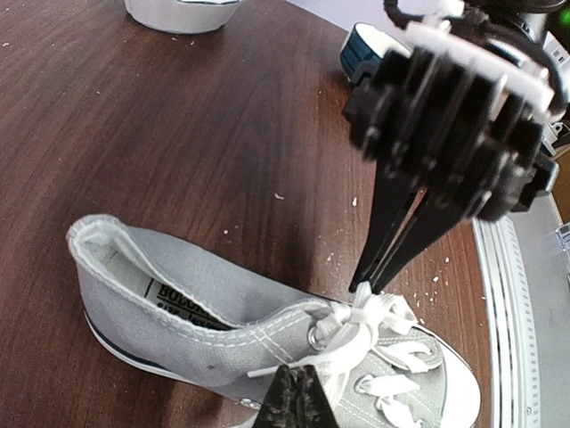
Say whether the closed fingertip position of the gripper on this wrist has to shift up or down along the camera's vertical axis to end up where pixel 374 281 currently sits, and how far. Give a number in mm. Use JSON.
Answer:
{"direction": "up", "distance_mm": 25}

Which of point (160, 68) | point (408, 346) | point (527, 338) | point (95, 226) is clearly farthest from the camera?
point (527, 338)

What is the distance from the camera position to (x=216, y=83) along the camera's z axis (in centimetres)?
23.7

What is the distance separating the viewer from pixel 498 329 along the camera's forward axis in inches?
10.36

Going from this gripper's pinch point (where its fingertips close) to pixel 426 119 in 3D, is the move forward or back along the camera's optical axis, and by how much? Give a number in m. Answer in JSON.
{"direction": "back", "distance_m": 0.051}

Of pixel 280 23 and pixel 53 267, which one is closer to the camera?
pixel 53 267

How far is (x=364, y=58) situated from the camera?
0.916 ft

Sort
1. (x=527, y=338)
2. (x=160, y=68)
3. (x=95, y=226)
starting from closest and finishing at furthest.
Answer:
(x=95, y=226) → (x=160, y=68) → (x=527, y=338)

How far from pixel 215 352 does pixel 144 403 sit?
7.0 centimetres

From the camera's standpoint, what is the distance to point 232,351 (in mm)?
94

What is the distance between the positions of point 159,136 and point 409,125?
188mm

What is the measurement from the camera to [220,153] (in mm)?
205

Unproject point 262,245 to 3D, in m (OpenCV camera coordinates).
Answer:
(-0.019, 0.014, 0.188)

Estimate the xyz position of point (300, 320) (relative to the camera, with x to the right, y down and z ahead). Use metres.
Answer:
(0.003, 0.038, 0.112)

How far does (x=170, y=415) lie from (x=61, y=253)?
0.337ft

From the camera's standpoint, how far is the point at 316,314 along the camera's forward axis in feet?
0.38

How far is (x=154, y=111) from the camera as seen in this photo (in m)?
0.20

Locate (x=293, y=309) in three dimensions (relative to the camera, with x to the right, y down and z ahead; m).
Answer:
(0.000, 0.034, 0.115)

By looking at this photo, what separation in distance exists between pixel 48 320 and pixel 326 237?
0.602 ft

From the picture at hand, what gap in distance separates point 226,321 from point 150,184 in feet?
0.34

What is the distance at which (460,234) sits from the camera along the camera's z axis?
30.1 cm

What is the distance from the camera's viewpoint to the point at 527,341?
0.28 m

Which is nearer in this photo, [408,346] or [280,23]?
[408,346]

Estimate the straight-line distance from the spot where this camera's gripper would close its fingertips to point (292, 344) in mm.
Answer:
15

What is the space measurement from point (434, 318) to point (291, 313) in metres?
0.17

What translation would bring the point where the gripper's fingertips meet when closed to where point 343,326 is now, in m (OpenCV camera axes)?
(0.018, -0.013, 0.017)

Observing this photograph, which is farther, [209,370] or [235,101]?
[235,101]
